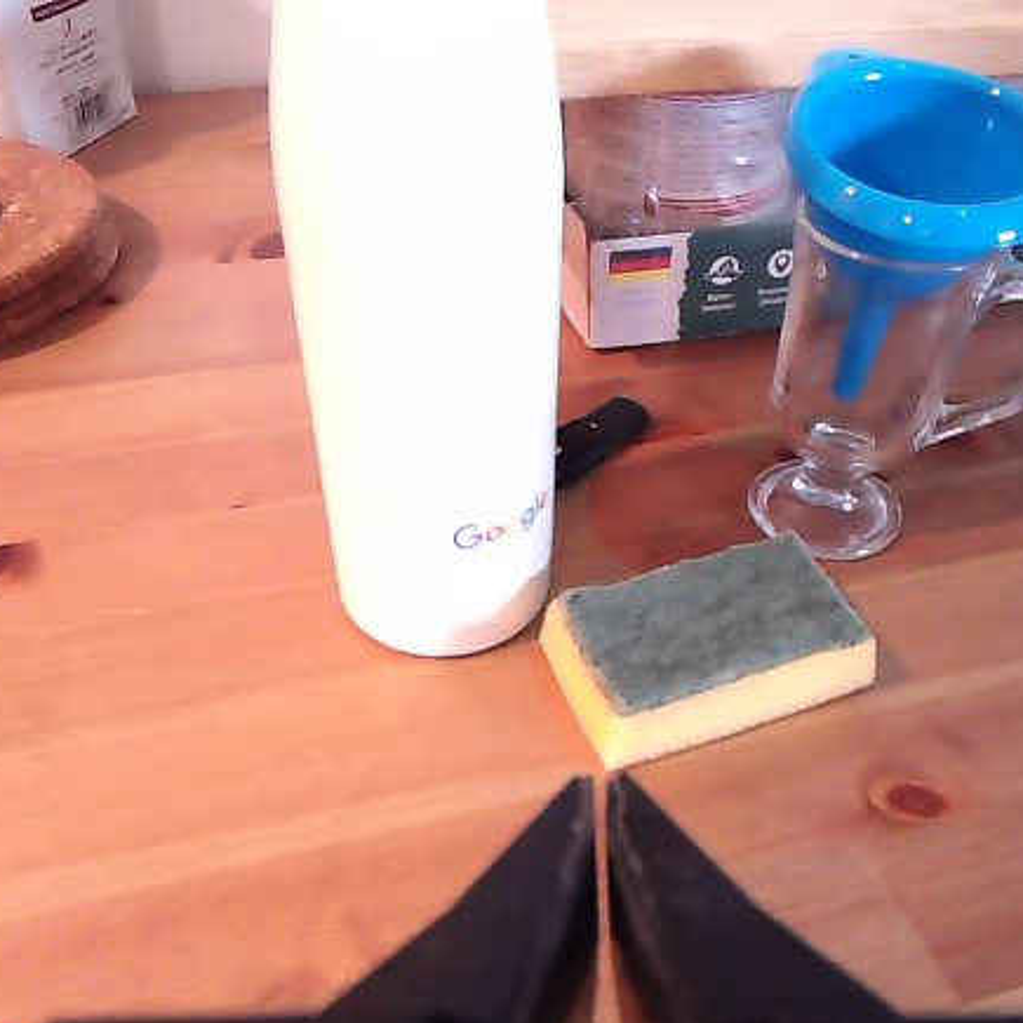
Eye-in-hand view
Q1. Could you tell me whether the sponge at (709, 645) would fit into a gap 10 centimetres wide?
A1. yes

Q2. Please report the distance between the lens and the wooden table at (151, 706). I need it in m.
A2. The depth is 0.314 metres.

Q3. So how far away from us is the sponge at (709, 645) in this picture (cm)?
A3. Roughly 29.7 centimetres.

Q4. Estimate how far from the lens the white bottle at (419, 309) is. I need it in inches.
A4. Estimated at 9.7 inches.

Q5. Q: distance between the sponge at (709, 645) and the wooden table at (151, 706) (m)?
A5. ~0.164 metres

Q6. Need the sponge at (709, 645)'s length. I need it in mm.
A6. close to 86 millimetres

